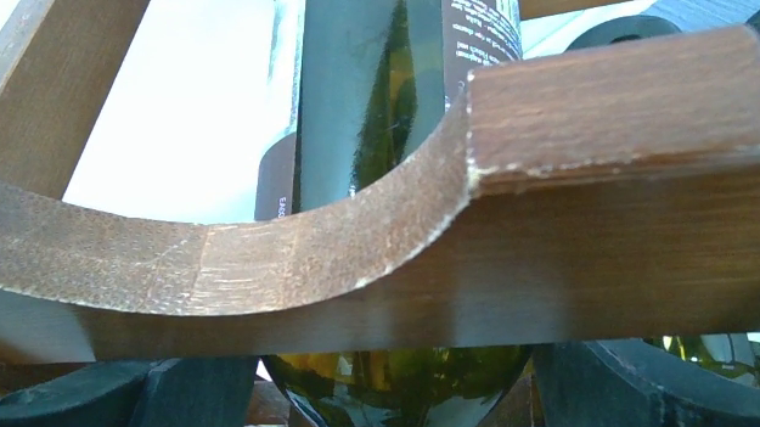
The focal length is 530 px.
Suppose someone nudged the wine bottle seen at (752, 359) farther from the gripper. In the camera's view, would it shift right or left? Right.
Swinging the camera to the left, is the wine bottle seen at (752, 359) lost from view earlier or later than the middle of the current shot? Earlier.
